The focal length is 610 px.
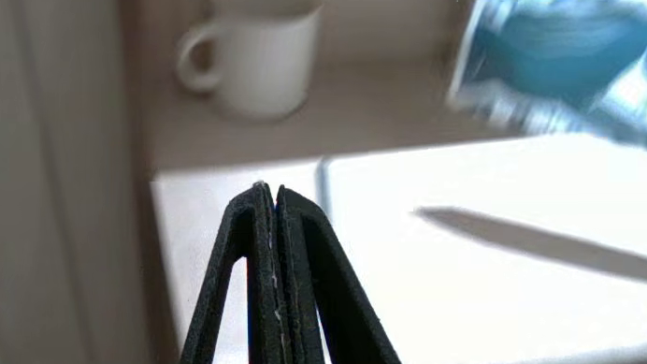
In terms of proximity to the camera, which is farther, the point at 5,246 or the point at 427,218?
the point at 5,246

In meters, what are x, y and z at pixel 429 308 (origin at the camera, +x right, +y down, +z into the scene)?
(0.069, 0.085, 0.420)

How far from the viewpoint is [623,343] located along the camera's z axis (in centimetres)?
43.1

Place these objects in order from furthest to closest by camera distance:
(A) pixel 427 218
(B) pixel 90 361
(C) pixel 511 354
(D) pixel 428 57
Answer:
(B) pixel 90 361 > (D) pixel 428 57 > (A) pixel 427 218 > (C) pixel 511 354

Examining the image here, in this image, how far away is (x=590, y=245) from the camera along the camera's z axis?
482 mm

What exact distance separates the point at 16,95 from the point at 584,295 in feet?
1.681

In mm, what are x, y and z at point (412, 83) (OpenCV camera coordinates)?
(82, -94, 617)

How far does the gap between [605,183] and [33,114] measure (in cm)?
52.0

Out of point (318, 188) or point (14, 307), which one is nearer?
point (318, 188)

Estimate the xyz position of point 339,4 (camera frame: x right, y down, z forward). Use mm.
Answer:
(12, -175, 625)

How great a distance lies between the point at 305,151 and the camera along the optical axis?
52.4 cm

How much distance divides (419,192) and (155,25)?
0.283 metres

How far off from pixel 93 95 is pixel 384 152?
0.950ft

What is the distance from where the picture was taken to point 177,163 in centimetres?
49.2

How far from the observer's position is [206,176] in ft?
1.588

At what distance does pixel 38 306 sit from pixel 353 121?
516 millimetres

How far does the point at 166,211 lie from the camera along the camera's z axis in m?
0.446

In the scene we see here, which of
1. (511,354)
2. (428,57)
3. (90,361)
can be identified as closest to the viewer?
(511,354)

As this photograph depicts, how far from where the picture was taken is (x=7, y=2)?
1.616 ft

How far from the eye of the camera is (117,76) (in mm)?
576

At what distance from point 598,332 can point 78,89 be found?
48.5 cm

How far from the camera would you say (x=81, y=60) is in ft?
1.812

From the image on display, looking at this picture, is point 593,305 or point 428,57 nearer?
point 593,305
